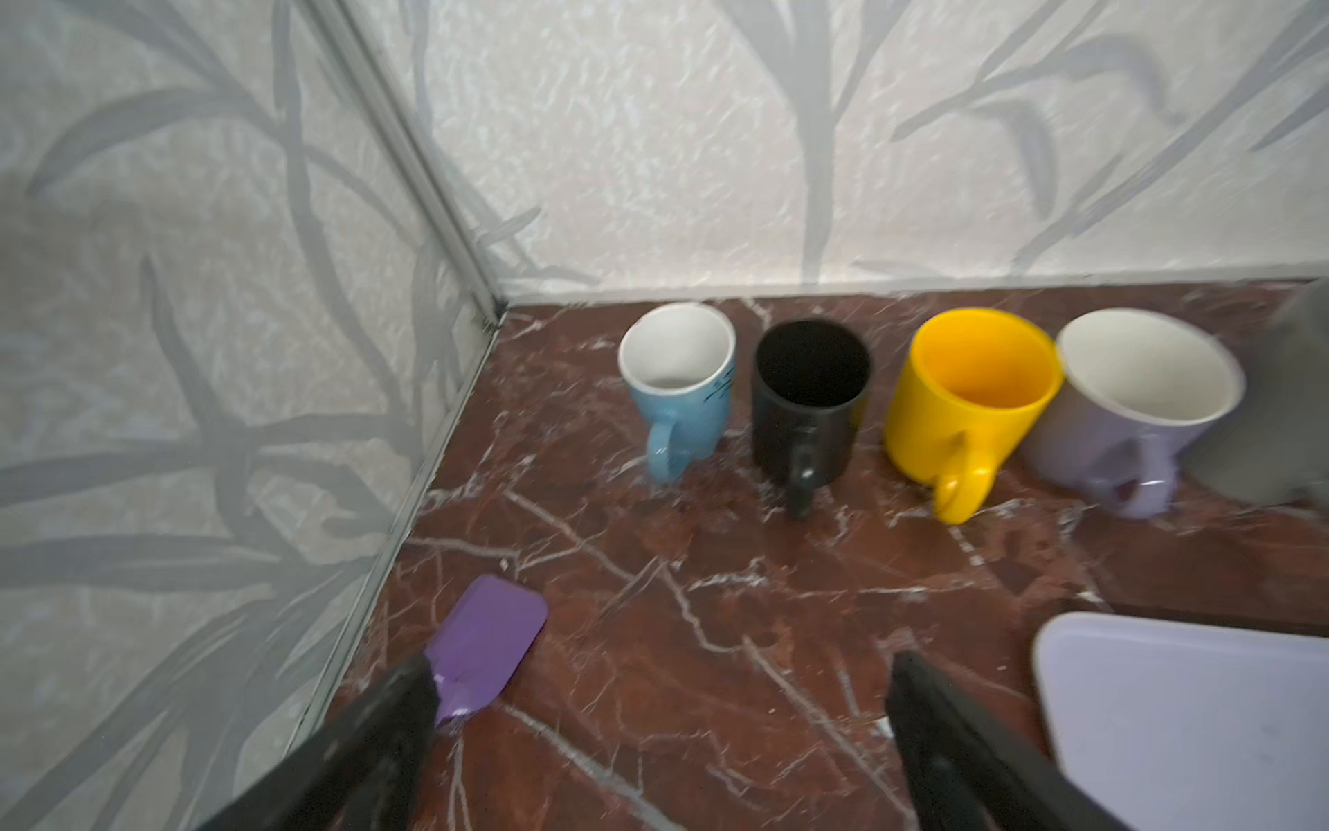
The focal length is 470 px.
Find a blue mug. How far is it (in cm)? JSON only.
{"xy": [675, 350], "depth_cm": 36.0}
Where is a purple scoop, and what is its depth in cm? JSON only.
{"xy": [477, 647], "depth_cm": 31.5}
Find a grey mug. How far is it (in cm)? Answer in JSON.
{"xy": [1156, 379], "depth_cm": 30.4}
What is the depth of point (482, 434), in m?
0.450
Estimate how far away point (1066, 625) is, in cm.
27.8
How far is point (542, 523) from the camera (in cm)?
38.5
